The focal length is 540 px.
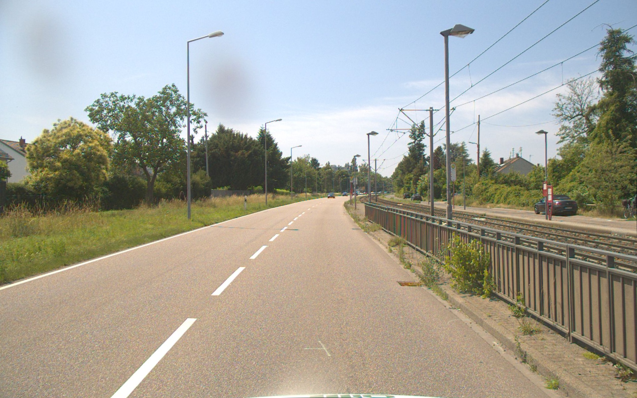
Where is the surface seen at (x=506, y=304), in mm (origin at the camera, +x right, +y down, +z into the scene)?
(2345, 1325, 6872)

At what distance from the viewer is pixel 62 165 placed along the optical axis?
29.5 metres

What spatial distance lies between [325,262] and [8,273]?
594cm

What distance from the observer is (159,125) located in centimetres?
4433

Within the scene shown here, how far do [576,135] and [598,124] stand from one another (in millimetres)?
5437

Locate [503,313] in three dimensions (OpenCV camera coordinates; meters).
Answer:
(2.21, 1.38, 6.59)

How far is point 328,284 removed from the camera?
888cm

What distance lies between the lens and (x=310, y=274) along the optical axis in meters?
10.1

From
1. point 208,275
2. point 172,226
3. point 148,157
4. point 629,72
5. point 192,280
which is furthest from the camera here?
point 629,72

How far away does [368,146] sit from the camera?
2908 centimetres

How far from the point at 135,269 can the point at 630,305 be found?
28.0 ft

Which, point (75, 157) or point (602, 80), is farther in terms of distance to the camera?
point (602, 80)

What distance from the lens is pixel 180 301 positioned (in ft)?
24.4

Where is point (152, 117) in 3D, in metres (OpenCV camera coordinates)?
(-14.23, -6.16, 44.40)

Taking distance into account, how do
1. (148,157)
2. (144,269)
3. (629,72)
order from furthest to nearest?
(629,72), (148,157), (144,269)

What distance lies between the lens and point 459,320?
6.43 meters

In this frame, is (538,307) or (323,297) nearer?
(538,307)

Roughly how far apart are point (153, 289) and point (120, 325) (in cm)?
228

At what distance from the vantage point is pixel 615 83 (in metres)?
53.3

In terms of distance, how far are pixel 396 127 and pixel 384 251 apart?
25.1 metres

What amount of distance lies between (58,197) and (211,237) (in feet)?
60.2

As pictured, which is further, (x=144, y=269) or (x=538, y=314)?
(x=144, y=269)

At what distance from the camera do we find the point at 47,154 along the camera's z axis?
3005cm
